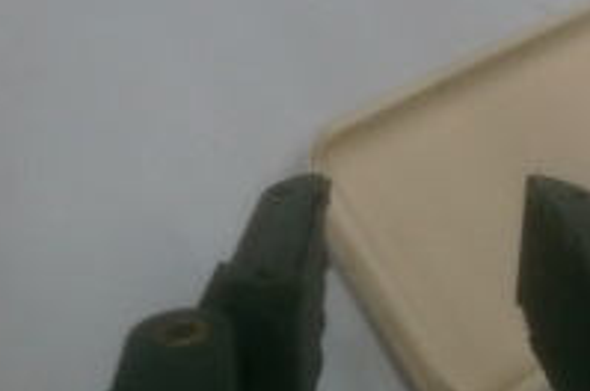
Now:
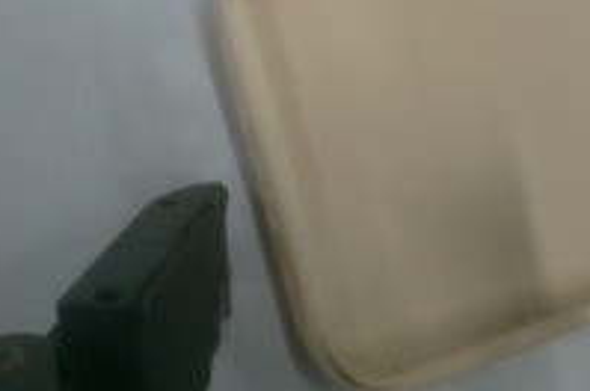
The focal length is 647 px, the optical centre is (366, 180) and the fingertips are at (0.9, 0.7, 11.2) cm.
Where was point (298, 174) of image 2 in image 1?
[387, 273]
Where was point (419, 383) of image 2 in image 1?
out of view
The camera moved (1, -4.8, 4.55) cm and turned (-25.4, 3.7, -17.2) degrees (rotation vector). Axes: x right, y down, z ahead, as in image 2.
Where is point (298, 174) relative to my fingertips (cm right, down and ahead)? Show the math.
In image 1: (387, 273)
Lens distortion: small
Corrected for the turn = (387, 273) rotated by (25.4, -3.7, 17.2) degrees = (360, -20)
Disparity in y = -20 - 174 = -194 px
Pixels from centre = -20 - 180 = -200 px
Depth = (focal length * move down - pixels from centre * move ahead) / disparity = (647 * (-4.8) - (-200) * 4.55) / (-194) = (-3105.6 - (-910)) / (-194) = -2195.6 / (-194) = 11.3 cm
Right of the camera = (x - centre x) * depth / focal length = (298 - 366) * 11.3 / 647 = -1.2 cm
Down from the camera = (y - centre y) * depth / focal length = (174 - 180) * 11.3 / 647 = -0.1 cm
From the fingertips = (right, down, depth) - fingertips = (-1.2, -0.1, 11.3) - (0.9, 0.7, 11.2) = (-2.1, -0.8, 0.1) cm
If I closed now, would that point be between the fingertips? maybe
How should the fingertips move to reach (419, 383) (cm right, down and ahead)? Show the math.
In image 1: out of view, so can't triangulate
Depth ~ 11.9 cm
Right of the camera = (x - centre x) * depth / focal length = (419 - 366) * 11.9 / 647 = 1.0 cm
Down from the camera = (y - centre y) * depth / focal length = (383 - 180) * 11.9 / 647 = 3.7 cm
From the fingertips = (right, down, depth) - fingertips = (1.0, 3.7, 11.9) - (0.9, 0.7, 11.2) = (0.1, 3.0, 0.7) cm
If I closed now, would that point be between the fingertips? no
